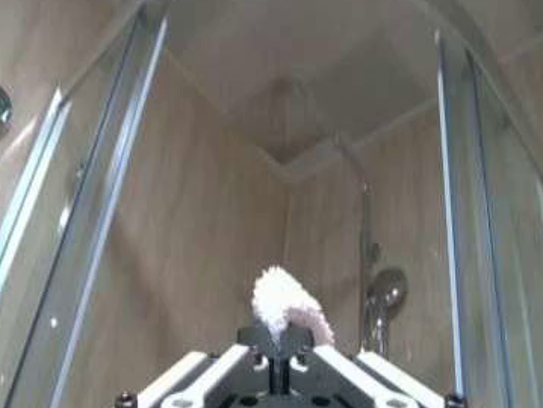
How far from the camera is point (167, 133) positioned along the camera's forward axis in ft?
4.753

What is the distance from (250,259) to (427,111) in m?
0.633

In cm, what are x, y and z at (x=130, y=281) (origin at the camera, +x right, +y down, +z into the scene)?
(-36.5, 14.9, 124.8)

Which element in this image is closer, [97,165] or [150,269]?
[97,165]

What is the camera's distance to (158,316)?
128.3 centimetres

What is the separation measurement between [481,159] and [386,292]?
57.0cm

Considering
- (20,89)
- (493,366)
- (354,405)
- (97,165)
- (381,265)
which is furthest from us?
(381,265)

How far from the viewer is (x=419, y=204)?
1.379 meters

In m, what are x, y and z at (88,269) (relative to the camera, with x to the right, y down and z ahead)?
(-0.265, 0.070, 0.694)

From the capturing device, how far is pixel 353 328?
4.476 feet

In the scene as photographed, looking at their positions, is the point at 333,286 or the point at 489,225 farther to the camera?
the point at 333,286

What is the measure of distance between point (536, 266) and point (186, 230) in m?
0.878

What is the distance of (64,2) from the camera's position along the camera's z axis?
1.301 metres

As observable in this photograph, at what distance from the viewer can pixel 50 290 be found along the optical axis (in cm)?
69.8

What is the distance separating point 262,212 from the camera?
1.663 metres

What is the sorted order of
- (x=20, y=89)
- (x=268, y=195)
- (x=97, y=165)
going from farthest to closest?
(x=268, y=195)
(x=20, y=89)
(x=97, y=165)

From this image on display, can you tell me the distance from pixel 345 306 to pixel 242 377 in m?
1.306

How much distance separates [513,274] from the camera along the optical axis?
32.54 inches

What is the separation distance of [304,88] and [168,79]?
17.08 inches

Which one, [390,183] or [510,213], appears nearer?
[510,213]

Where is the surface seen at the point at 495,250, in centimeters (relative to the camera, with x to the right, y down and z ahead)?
(32.3, 4.9, 73.0)

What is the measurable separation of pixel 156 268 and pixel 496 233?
0.861 metres

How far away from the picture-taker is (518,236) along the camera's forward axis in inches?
36.28
